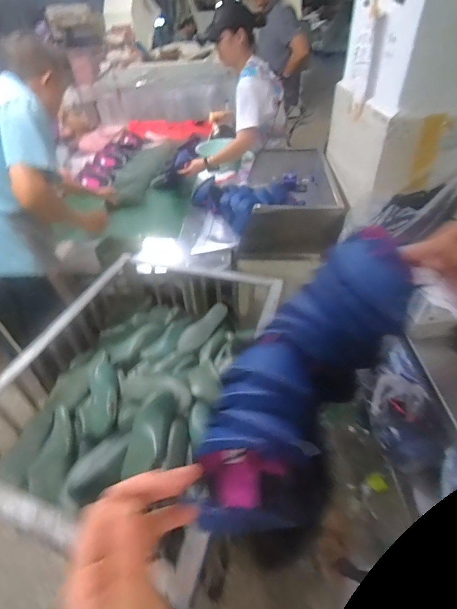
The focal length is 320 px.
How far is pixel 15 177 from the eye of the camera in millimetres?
863

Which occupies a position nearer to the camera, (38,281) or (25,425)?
(25,425)

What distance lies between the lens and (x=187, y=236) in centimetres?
149.5

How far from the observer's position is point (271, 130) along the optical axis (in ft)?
5.594

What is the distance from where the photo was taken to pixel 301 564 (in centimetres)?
113.0

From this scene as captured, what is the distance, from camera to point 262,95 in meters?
1.583

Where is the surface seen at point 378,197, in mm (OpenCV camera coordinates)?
(475, -341, 1006)

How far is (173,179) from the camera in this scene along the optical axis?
1974mm

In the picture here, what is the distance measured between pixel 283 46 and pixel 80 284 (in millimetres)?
2227

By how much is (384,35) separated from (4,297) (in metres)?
1.415

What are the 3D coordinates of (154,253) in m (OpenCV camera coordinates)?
(-0.342, -0.237, 1.471)

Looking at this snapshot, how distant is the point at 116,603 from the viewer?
0.546 feet

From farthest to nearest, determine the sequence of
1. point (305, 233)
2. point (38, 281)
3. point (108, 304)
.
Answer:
1. point (305, 233)
2. point (108, 304)
3. point (38, 281)

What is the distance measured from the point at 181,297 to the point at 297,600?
3.692 ft

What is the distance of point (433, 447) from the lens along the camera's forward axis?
2.981 feet

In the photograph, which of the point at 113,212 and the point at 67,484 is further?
the point at 113,212

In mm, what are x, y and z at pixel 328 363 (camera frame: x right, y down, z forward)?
(138, 82, 436)

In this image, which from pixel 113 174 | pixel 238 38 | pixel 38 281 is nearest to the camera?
pixel 38 281

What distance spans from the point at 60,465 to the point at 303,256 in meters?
1.047

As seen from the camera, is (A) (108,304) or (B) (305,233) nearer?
(A) (108,304)

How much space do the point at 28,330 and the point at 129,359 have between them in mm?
334

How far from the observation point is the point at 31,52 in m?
0.959

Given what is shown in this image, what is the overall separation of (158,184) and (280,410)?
190.6cm
